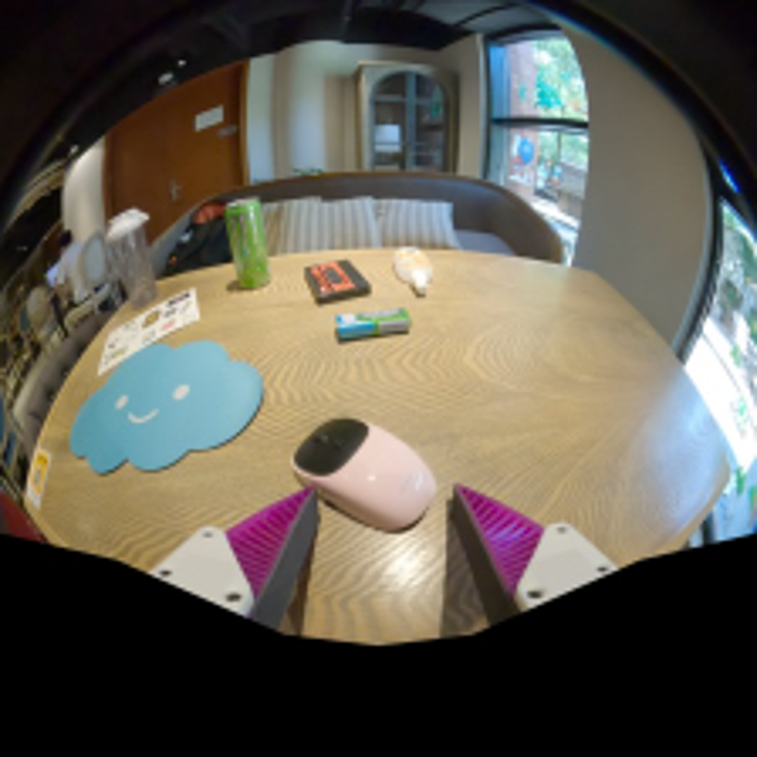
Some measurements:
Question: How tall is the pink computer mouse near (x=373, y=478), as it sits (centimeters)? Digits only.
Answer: 3.3

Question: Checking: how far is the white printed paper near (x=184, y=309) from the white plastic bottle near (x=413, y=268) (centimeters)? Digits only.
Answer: 39.3

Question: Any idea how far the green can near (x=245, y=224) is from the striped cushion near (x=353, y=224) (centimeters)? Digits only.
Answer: 85.3

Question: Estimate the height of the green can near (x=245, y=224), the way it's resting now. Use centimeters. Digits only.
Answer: 13.9

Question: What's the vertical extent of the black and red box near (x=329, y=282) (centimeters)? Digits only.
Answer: 1.7

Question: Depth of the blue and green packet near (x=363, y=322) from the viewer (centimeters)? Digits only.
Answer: 32.6

